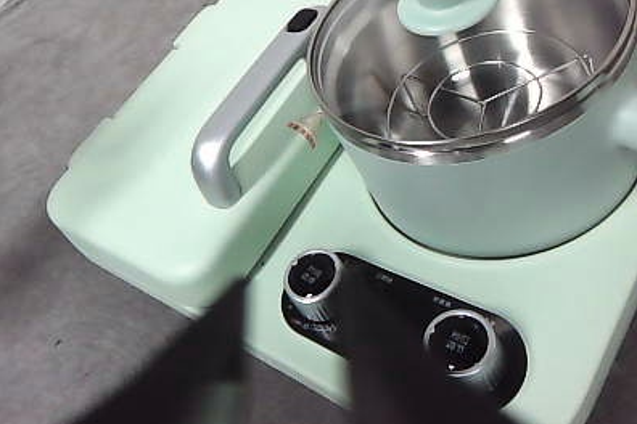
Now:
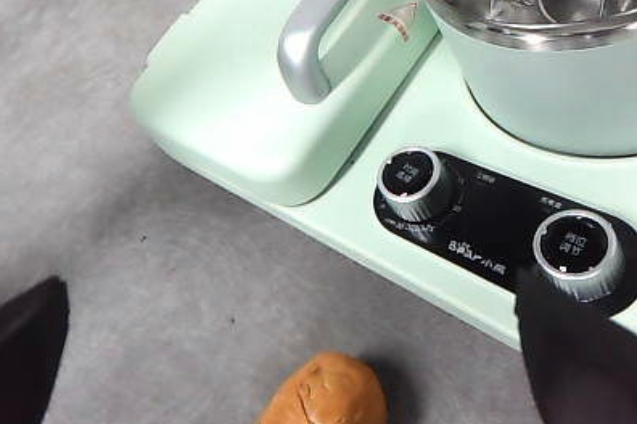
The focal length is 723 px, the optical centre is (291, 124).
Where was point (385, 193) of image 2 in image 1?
[291, 294]
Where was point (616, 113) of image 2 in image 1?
[494, 218]
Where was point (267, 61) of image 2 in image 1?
[183, 166]
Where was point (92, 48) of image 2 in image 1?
[17, 148]
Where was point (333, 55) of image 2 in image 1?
[245, 160]
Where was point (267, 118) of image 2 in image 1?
[182, 221]
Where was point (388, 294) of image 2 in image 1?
[298, 395]
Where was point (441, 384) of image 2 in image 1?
out of view
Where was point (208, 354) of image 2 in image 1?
out of view
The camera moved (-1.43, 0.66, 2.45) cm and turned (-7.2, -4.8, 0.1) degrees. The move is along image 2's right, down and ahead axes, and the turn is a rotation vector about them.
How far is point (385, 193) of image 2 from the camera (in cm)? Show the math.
In image 1: (291, 294)
Lens distortion: small
With the camera's turn undone = (291, 294) rotated by (7.2, 4.8, -0.1) degrees = (351, 201)
Parallax in x = 351 - 385 = -34 px
Pixels from centre = 351 - 291 = 60 px
Depth = (focal length * move right - pixels from centre * move ahead) / parallax = (723 * (-1.43) - 60 * 2.45) / (-34) = (-1033.89 - 147) / (-34) = -1180.89 / (-34) = 34.7 cm
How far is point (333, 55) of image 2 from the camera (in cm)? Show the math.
In image 1: (245, 160)
Lens distortion: small
With the camera's turn undone = (245, 160) rotated by (7.2, 4.8, -0.1) degrees = (306, 69)
Parallax in x = 306 - 333 = -27 px
Pixels from centre = 306 - 291 = 15 px
Depth = (focal length * move right - pixels from centre * move ahead) / parallax = (723 * (-1.43) - 15 * 2.45) / (-27) = (-1033.89 - 36.75) / (-27) = -1070.64 / (-27) = 39.7 cm
